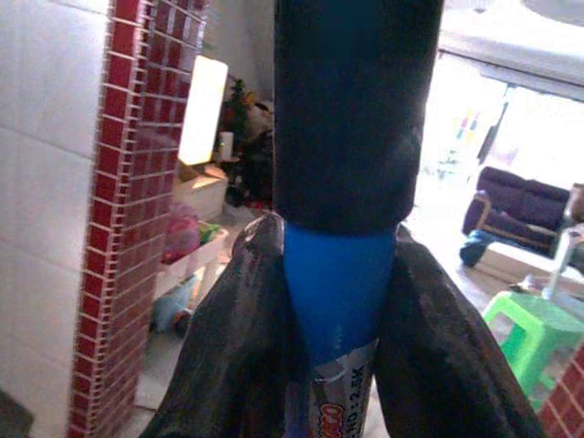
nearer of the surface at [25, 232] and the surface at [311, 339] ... The surface at [311, 339]
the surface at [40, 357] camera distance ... 84 cm
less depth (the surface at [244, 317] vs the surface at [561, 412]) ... The surface at [244, 317]
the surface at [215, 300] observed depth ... 6 cm
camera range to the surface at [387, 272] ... 7 cm
